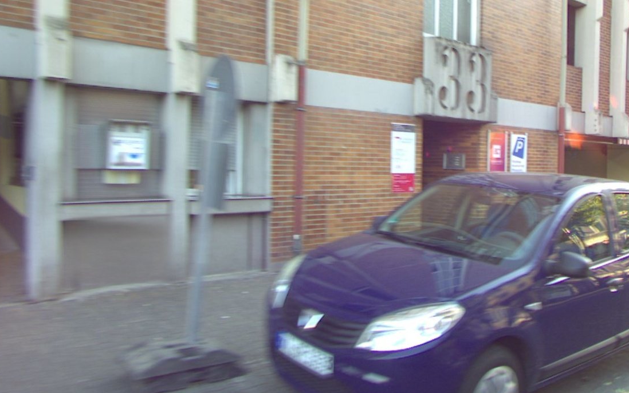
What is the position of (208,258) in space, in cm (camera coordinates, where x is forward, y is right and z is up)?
(684, -124, -70)

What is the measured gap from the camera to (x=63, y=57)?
5397 millimetres

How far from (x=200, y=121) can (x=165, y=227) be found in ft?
4.30

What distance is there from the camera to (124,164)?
6.07 metres

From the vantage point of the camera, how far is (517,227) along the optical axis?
486 centimetres

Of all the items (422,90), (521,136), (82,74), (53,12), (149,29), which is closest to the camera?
(53,12)

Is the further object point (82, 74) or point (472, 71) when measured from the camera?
point (472, 71)

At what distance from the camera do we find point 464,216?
17.2 ft

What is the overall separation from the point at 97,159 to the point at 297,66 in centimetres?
256

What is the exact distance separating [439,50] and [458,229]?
415cm

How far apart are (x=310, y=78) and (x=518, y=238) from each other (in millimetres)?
3710

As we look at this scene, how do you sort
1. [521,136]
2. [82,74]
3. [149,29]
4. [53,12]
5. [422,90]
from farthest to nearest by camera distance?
1. [521,136]
2. [422,90]
3. [149,29]
4. [82,74]
5. [53,12]

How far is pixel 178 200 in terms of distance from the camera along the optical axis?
639 centimetres

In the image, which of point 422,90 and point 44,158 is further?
point 422,90

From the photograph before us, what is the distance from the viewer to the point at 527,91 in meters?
10.4

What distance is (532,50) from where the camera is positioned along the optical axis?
410 inches

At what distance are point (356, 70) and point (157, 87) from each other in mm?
2842

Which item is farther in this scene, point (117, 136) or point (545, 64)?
point (545, 64)

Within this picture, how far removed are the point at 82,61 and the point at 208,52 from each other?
56.9 inches

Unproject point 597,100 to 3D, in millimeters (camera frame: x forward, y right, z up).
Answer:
(11836, 6090, 1987)

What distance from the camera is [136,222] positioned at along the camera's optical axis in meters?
6.31

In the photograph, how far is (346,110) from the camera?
25.6 ft

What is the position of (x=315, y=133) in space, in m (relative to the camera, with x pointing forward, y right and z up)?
(7.50, 0.03, 0.81)
